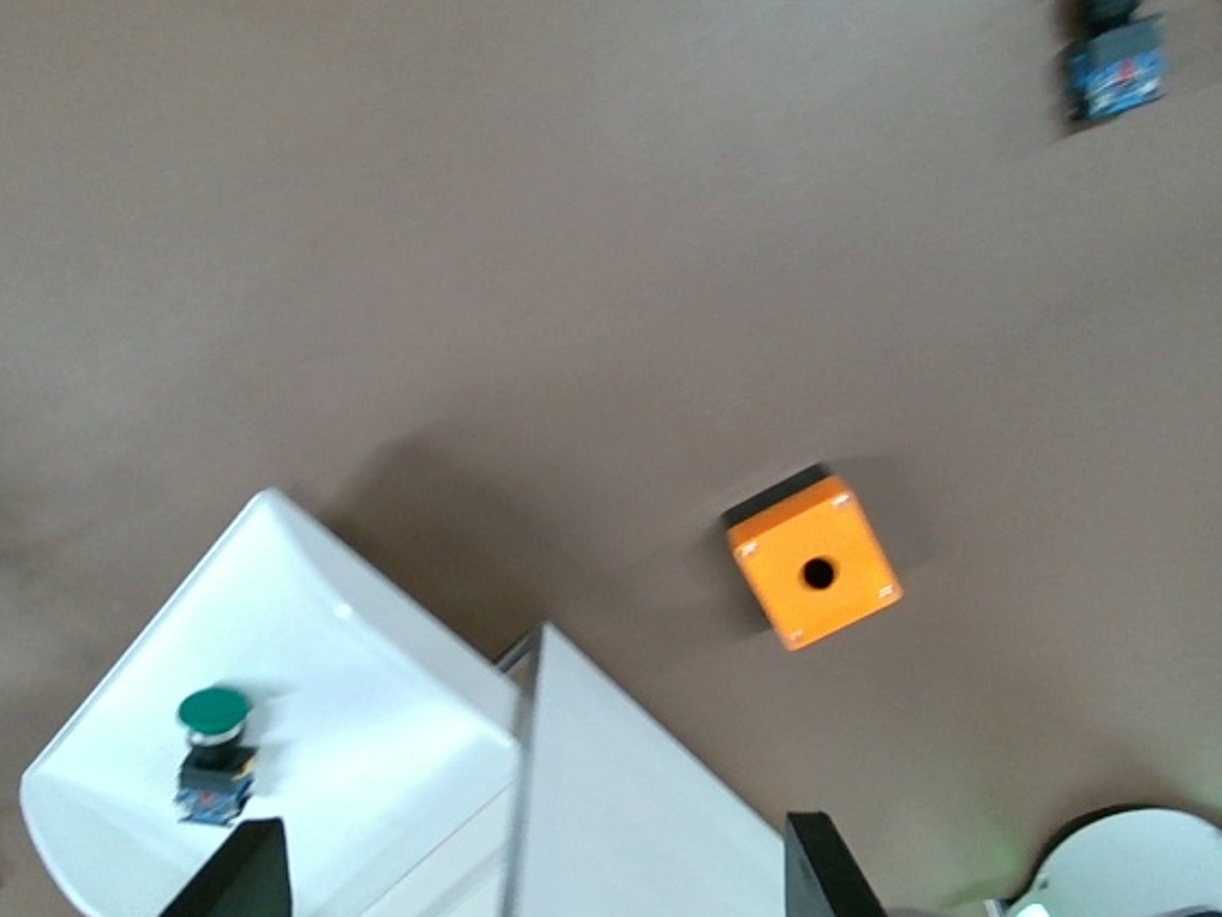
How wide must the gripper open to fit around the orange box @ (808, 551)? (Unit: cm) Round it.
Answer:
It measures about 7 cm.
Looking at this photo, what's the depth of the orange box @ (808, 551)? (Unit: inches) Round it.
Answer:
Its depth is about 19 in.
